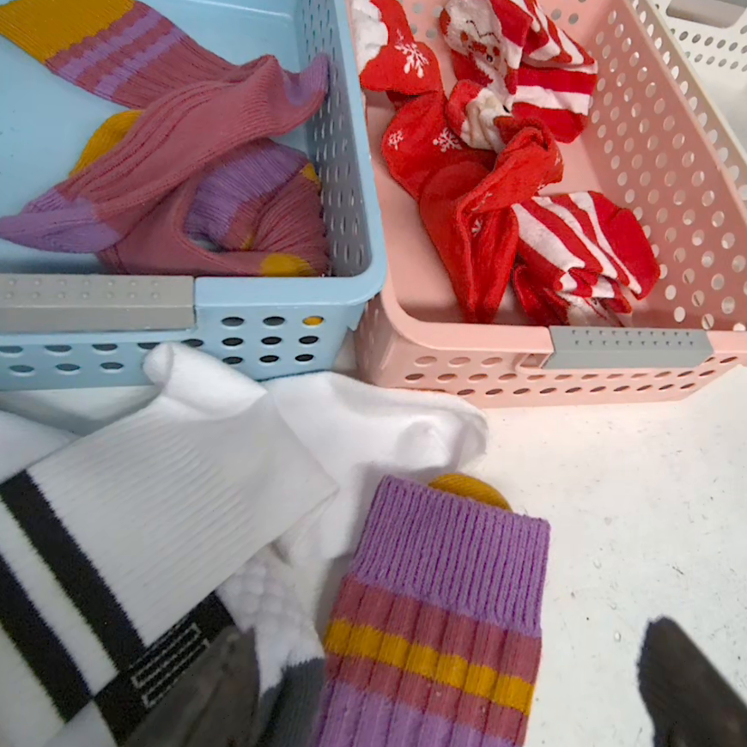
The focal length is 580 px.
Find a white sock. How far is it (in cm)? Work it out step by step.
Position in the image: (20, 600)
Edge pixels: (30, 467), (154, 641)
Apparent span = √((154 - 30)² + (641 - 467)²) = 214 px
Real span ≈ 6.9 cm
Distance from the camera = focal length × real span / apparent span = 580 × 6.9 / 214 = 18.7 cm
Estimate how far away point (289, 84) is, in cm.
29.6
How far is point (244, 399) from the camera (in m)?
0.232
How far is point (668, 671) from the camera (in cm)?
8.4
